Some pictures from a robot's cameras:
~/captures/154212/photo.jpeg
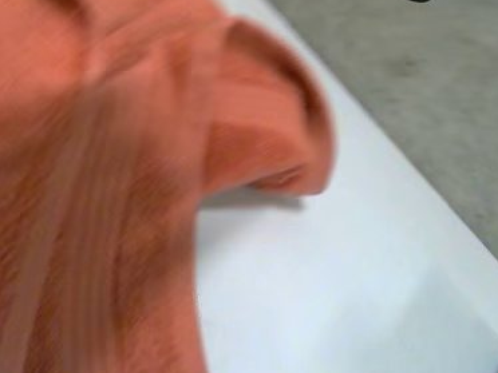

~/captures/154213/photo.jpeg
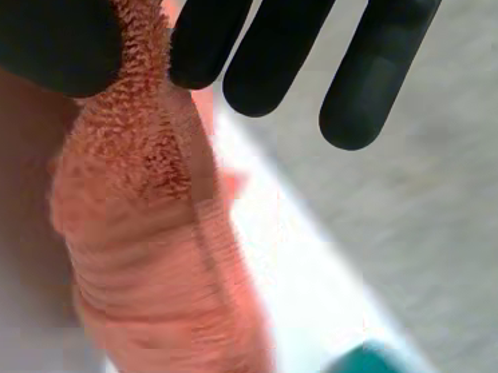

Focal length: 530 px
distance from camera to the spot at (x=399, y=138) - 572 millimeters
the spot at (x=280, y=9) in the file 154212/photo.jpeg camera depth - 694 millimeters
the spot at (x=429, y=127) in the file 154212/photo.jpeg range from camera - 654 millimeters
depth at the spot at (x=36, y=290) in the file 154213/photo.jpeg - 232 millimeters
